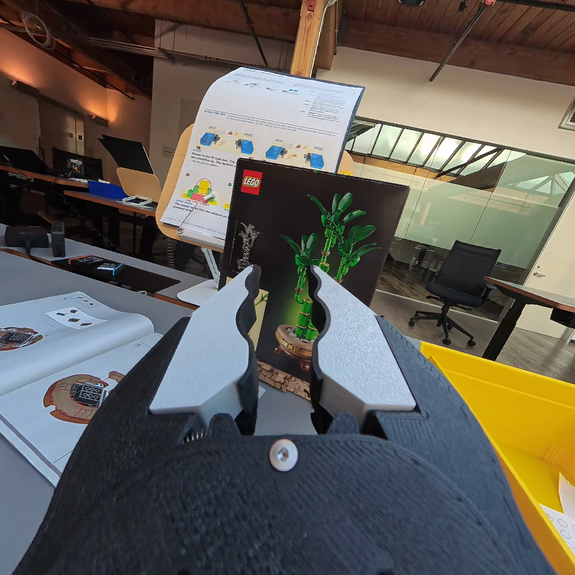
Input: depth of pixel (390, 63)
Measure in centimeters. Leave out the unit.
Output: 324.3
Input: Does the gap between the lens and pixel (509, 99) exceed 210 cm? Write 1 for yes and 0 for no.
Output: 1
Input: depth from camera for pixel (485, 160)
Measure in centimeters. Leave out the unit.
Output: 342.4
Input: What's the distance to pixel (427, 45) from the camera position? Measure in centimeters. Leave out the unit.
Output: 310.4
